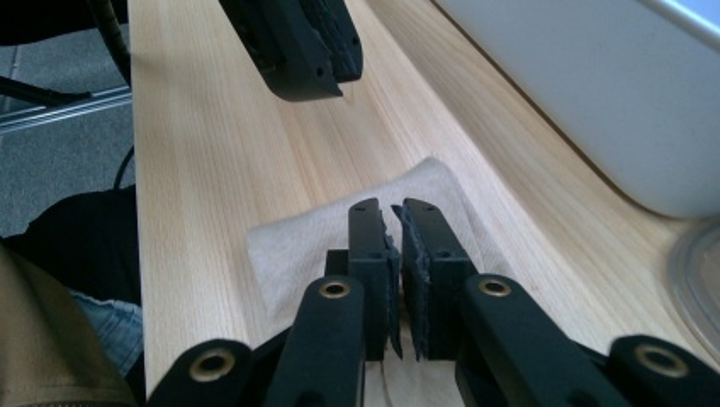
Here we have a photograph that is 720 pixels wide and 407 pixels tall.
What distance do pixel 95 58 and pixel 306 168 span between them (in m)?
1.515

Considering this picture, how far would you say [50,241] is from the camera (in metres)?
0.273

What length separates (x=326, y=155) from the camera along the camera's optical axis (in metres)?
0.200

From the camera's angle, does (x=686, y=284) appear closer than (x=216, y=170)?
Yes

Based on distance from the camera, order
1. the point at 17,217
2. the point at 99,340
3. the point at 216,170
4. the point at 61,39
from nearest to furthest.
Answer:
the point at 216,170
the point at 99,340
the point at 17,217
the point at 61,39

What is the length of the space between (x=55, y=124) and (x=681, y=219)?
148.2 centimetres

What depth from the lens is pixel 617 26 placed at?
143 millimetres

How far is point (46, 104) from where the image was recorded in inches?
45.09

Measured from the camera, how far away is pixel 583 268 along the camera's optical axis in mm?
160

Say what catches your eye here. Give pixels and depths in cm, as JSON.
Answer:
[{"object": "cloth", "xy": [298, 246], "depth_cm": 15.9}]

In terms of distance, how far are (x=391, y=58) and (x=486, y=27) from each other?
60mm

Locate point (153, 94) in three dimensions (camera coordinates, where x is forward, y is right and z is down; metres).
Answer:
(0.231, -0.129, -0.069)

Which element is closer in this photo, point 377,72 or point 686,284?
point 686,284

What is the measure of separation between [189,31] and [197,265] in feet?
0.622

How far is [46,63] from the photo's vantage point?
1299 mm

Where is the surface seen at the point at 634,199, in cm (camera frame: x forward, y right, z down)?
(17.1, 12.8, -0.2)

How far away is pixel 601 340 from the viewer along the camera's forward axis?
144 mm

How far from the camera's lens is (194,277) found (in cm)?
16.4
